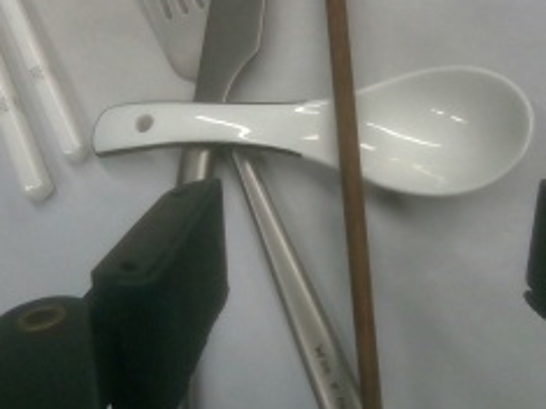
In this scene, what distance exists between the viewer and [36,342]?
6.5 cm

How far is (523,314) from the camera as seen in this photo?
0.148m

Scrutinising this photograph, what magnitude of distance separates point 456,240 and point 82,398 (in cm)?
12.6

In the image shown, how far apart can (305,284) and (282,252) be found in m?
0.012

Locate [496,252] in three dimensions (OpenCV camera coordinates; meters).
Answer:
(0.070, 0.015, 0.152)

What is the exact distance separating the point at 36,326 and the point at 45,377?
0.40 inches

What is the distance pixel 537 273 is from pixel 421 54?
0.100m

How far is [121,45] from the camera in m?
0.181

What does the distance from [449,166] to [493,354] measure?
5.8cm

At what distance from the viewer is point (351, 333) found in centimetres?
15.3

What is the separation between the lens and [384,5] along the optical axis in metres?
0.173

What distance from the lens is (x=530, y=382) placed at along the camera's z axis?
0.474ft

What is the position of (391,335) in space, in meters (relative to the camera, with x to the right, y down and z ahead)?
(0.036, 0.040, 0.152)

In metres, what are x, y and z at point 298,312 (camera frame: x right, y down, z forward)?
(0.008, 0.032, 0.154)

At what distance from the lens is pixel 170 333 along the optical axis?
0.246 feet

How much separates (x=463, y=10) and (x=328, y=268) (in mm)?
102

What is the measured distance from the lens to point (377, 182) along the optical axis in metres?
0.149

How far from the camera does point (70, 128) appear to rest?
175mm

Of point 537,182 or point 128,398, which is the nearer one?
point 128,398

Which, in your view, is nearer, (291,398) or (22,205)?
(291,398)

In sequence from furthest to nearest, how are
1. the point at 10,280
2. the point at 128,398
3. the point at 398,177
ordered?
the point at 10,280 > the point at 398,177 > the point at 128,398

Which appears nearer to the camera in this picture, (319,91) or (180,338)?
(180,338)

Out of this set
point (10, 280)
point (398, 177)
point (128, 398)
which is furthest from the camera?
point (10, 280)
